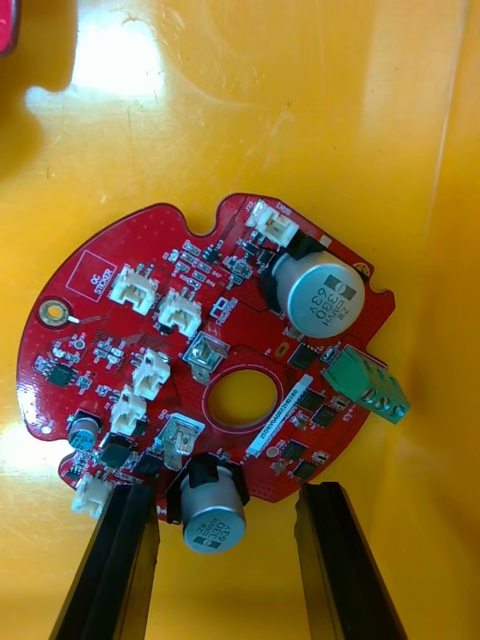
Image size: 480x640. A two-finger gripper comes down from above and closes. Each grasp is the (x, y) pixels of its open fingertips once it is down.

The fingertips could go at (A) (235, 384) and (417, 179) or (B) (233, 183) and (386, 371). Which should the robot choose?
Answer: A

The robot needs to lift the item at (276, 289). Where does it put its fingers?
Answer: [[236, 336], [350, 190]]

